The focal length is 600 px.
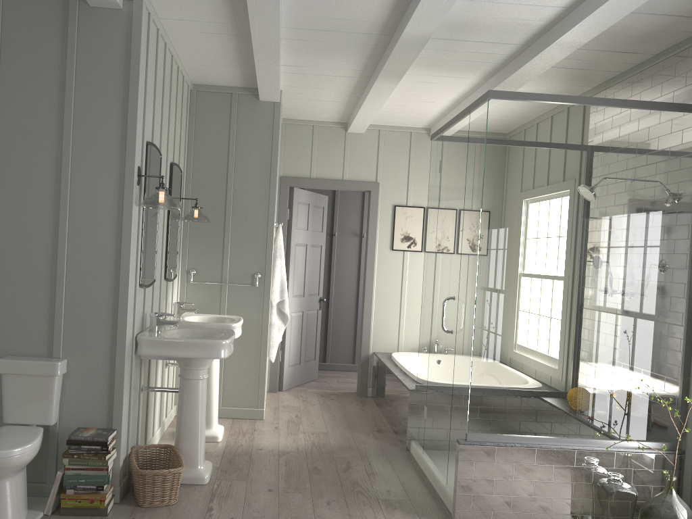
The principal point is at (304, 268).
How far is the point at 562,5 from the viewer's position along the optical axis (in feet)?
10.1

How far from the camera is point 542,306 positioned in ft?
10.7

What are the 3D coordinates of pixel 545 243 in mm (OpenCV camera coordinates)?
(1315, -137, 3252)

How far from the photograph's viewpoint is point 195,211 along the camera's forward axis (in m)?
4.71

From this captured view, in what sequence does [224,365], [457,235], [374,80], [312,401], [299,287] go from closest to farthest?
1. [457,235]
2. [374,80]
3. [224,365]
4. [312,401]
5. [299,287]

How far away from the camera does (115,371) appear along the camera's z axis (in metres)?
3.25

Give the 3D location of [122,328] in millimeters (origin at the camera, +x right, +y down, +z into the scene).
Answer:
(-988, 322, 3248)

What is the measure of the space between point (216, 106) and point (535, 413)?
134 inches

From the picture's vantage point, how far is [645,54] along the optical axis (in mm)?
3702

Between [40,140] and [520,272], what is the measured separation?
8.83 ft

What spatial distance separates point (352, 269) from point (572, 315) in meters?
4.25

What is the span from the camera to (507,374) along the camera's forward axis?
3.26 metres

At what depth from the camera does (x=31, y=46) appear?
3.20 m

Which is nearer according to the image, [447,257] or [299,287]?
[447,257]

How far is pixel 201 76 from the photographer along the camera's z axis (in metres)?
4.74

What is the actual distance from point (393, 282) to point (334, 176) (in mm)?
1236

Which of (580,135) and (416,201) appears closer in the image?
(580,135)

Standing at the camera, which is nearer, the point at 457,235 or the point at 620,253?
the point at 620,253

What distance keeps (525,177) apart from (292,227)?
124 inches

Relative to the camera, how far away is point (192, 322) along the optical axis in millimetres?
4229

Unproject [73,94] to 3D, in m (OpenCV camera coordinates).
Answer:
(-1.24, -0.93, 3.21)

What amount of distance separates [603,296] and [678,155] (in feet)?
2.87

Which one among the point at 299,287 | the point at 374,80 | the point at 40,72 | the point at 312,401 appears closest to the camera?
the point at 40,72
